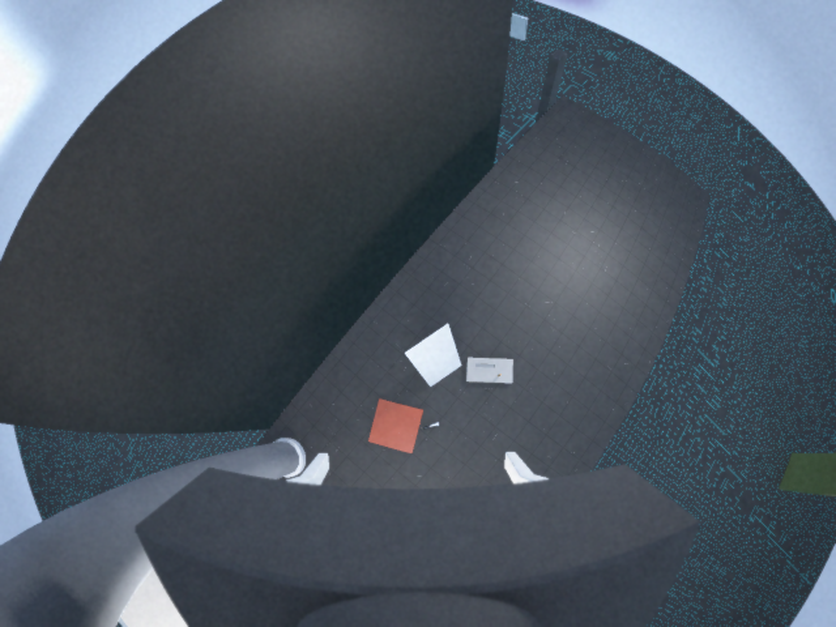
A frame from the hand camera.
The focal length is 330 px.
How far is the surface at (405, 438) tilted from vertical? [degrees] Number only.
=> 90
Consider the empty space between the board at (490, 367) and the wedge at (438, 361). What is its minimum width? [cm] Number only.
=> 1.2
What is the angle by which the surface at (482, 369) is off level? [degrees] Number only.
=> 3
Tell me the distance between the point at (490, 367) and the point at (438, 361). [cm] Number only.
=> 13.9
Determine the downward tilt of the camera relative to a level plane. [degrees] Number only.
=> 73
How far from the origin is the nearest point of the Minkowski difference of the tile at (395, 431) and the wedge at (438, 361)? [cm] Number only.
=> 5.1
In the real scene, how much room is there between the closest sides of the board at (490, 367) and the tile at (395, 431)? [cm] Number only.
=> 10.7
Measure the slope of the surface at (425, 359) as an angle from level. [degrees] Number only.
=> 77
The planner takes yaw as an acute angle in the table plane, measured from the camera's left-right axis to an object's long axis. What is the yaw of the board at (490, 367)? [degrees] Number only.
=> 4
